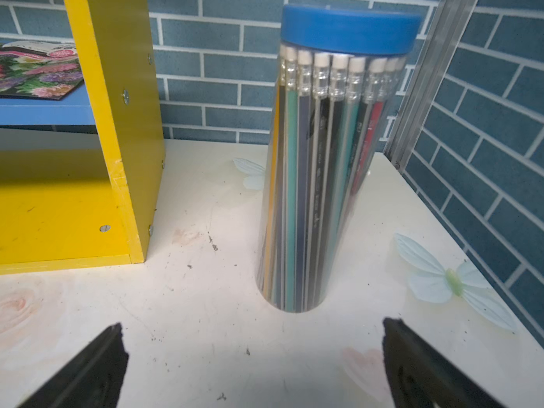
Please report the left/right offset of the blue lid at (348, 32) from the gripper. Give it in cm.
Right: 4.2 cm
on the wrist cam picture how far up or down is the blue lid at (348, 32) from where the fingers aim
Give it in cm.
Up: 9.1 cm
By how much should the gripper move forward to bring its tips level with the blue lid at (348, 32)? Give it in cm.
6.5 cm
